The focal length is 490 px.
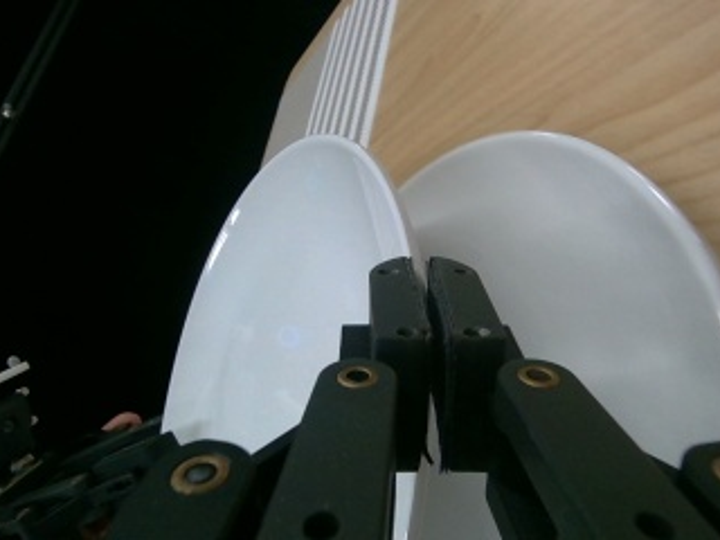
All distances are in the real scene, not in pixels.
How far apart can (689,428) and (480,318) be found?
0.139 ft

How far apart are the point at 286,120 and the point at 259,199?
1.364ft

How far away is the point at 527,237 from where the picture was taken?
0.489 feet

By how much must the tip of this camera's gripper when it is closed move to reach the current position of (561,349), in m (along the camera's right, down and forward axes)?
(0.043, 0.016, 0.022)

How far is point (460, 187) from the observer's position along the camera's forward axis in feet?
0.586

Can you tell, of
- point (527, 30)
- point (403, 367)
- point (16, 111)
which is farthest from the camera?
point (16, 111)

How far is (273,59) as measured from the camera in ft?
4.410

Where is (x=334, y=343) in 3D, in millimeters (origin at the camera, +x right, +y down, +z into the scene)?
(-9, 27, 180)

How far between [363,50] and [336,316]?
12.12 inches

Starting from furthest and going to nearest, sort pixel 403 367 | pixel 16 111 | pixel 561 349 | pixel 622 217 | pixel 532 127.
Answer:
pixel 16 111 → pixel 532 127 → pixel 561 349 → pixel 622 217 → pixel 403 367

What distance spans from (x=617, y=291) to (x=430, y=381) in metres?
0.063

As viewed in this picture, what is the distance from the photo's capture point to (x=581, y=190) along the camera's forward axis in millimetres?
126

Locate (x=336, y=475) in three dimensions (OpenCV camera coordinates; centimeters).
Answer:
(-0.2, 2.2, 5.2)

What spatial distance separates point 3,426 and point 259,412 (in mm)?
160

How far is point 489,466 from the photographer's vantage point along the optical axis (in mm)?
73

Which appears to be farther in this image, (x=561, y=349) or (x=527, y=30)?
(x=527, y=30)

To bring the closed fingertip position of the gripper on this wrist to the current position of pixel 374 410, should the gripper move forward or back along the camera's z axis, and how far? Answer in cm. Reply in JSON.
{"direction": "back", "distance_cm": 5.0}

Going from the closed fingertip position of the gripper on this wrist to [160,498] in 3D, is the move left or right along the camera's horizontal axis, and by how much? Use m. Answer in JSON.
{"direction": "left", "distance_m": 0.033}

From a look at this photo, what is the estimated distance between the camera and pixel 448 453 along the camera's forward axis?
0.076 meters

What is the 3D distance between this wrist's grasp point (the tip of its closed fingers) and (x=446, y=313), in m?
0.029

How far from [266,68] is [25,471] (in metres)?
1.254

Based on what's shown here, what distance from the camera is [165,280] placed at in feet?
3.833

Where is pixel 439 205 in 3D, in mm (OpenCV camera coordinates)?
(31, -25, 189)

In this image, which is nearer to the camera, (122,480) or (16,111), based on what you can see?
(122,480)

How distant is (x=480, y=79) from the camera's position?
230 millimetres

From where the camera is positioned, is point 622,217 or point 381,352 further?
point 622,217

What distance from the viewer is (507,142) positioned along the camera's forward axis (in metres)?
0.153
